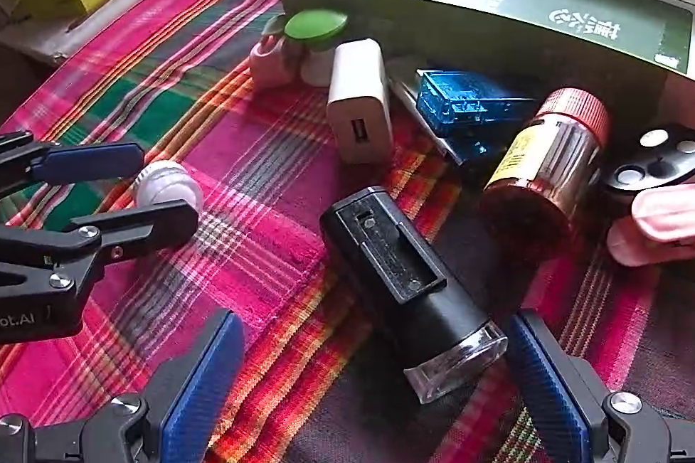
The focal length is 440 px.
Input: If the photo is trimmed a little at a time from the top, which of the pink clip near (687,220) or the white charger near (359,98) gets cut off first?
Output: The white charger
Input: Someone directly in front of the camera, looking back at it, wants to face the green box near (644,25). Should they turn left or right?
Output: Left
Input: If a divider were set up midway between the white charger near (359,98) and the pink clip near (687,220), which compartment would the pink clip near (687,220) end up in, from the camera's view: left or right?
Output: Right
